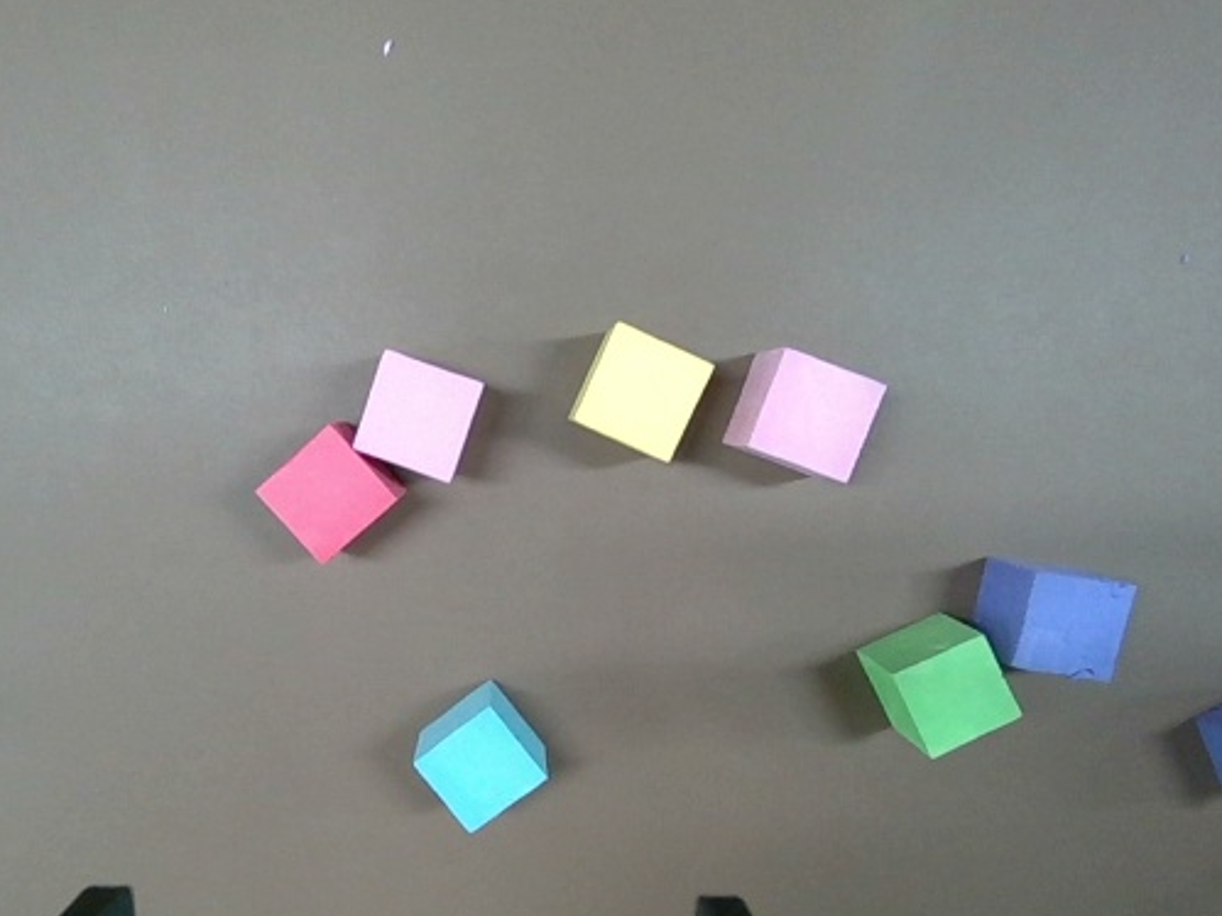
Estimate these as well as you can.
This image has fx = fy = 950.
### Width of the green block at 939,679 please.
6.8 cm

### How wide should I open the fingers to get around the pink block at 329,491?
6.2 cm

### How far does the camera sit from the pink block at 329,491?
55.7 cm

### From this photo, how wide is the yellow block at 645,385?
6.3 cm

